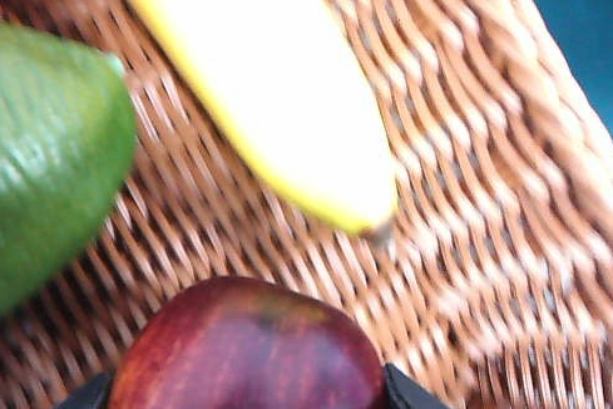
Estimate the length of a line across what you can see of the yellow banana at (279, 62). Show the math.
Real span ~ 3.9 cm
Edge pixels: (208, 113), (339, 20)
Apparent span = sqrt((339 - 208)**2 + (113 - 20)**2) = 161 px
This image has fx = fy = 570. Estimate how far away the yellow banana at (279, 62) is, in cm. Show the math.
Depth = focal length * real span / apparent span = 570 * 3.9 / 161 = 13.8 cm
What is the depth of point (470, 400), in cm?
17.6
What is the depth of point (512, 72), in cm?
12.9
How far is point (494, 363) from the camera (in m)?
0.169
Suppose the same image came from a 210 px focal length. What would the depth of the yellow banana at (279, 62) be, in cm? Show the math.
Depth = focal length * real span / apparent span = 210 * 3.9 / 161 = 5.1 cm
